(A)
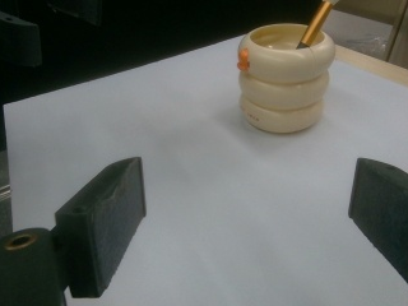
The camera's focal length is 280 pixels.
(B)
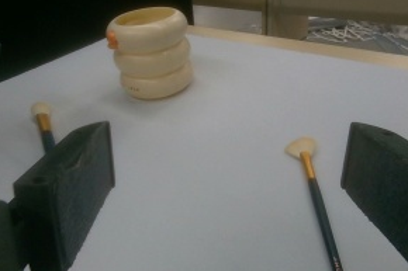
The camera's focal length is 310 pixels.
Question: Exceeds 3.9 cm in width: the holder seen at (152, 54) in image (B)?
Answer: Yes

